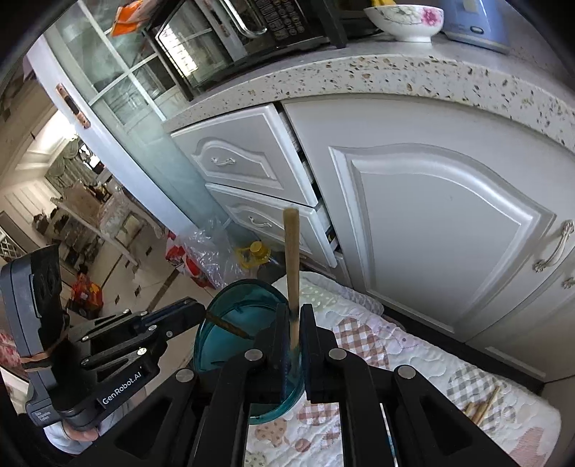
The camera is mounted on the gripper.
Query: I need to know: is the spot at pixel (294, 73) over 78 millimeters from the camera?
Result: Yep.
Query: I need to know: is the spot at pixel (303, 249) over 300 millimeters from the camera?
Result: Yep.
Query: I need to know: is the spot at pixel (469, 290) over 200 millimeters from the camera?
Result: Yep.
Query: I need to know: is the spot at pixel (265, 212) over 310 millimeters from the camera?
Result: Yep.
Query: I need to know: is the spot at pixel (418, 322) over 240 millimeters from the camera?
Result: Yep.
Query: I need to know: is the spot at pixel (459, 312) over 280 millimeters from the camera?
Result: Yep.
